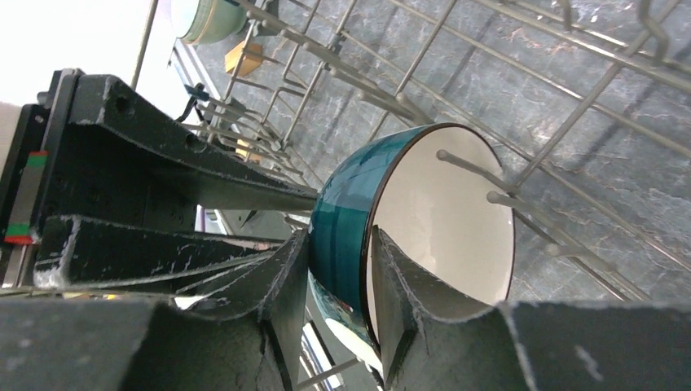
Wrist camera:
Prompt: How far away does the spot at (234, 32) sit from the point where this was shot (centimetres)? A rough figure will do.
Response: Roughly 48 centimetres.

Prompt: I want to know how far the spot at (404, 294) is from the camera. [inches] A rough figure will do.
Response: Roughly 3 inches.

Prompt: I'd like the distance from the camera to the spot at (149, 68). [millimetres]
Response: Roughly 663 millimetres.

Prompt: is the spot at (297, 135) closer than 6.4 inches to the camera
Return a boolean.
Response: False

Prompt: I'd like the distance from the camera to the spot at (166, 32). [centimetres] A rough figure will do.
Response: Roughly 64 centimetres.

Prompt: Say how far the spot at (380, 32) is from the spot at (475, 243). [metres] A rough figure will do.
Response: Roughly 0.22 metres.

